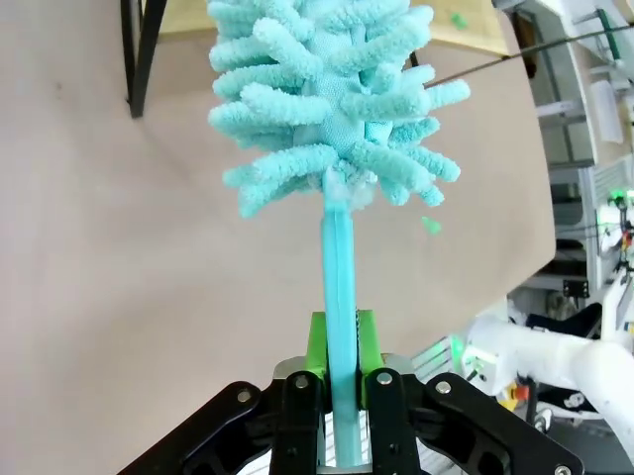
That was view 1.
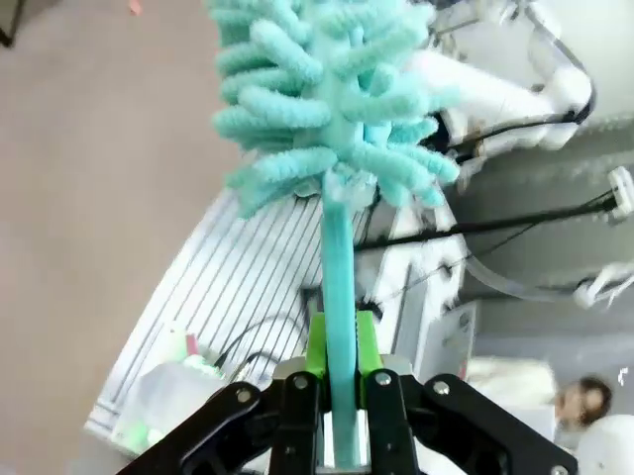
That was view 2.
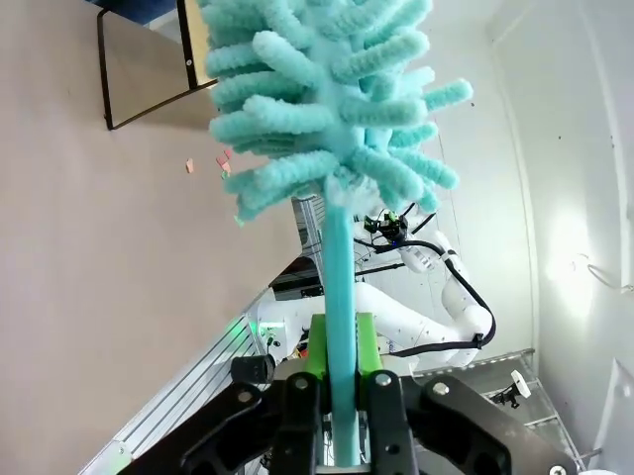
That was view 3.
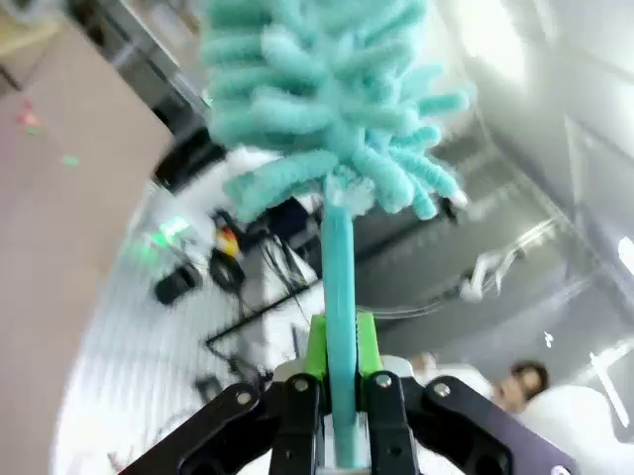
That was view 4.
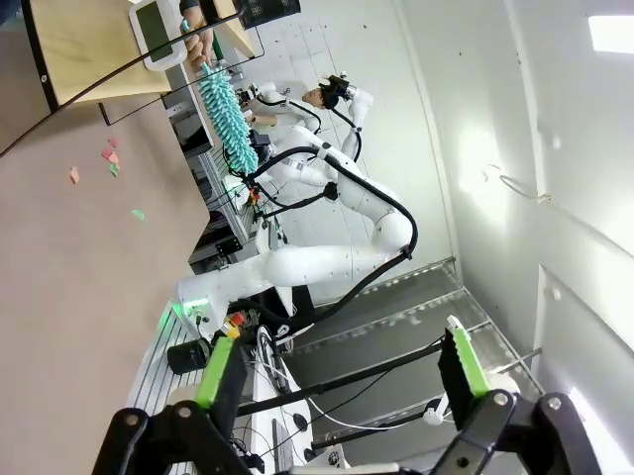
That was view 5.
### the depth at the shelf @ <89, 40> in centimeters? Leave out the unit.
33.6

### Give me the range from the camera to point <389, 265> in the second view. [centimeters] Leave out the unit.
101.1

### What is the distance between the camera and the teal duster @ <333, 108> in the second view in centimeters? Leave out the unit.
9.8

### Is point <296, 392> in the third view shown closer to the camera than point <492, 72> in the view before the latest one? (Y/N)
Y

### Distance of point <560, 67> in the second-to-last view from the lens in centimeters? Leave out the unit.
168.2

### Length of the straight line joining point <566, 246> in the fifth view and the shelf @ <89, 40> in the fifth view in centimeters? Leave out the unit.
257.1

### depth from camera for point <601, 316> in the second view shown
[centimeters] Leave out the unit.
207.2

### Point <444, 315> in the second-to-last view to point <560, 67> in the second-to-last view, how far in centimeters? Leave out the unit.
206.0

